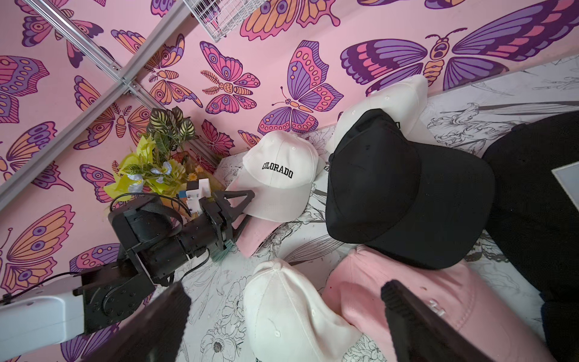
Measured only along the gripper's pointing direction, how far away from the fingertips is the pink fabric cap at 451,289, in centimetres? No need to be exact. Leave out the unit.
9
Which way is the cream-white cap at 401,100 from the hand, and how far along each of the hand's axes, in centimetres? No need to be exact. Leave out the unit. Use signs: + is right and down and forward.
[+21, -4, +33]
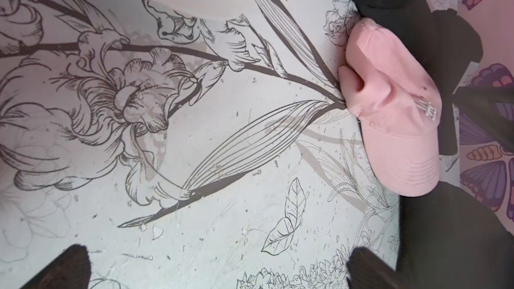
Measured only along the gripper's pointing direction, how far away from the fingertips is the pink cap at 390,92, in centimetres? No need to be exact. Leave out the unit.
19
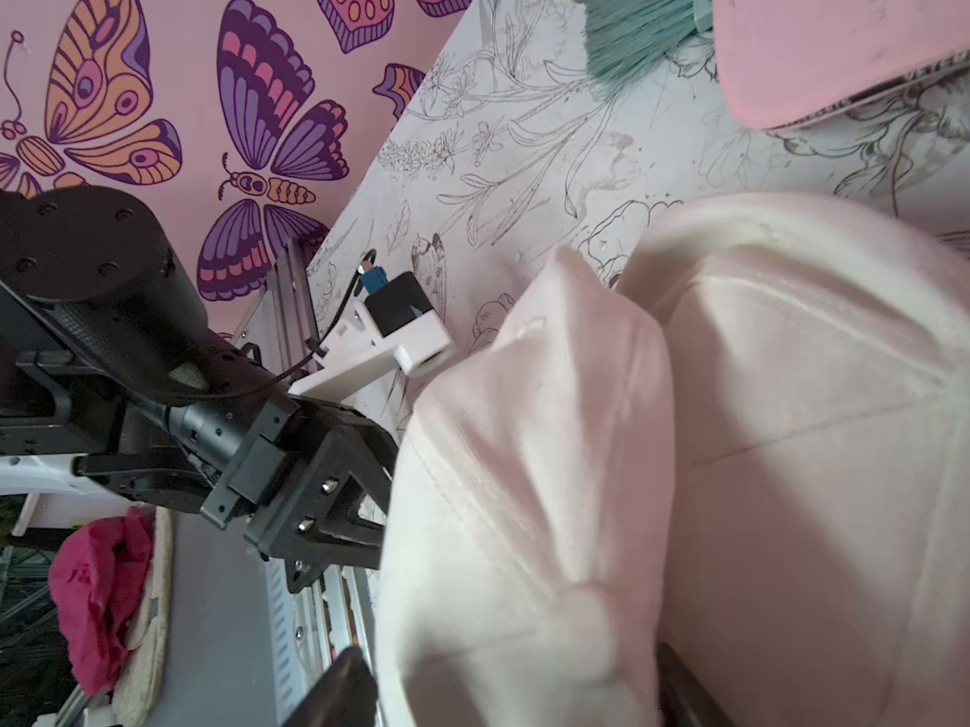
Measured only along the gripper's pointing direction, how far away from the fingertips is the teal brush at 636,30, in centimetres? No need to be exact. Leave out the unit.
26
